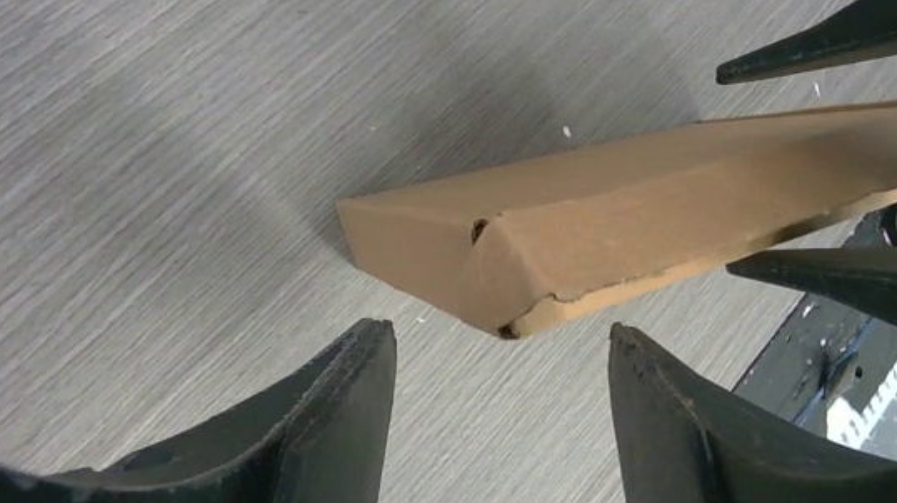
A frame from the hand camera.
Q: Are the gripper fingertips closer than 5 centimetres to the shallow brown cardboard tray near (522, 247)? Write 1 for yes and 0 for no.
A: 1
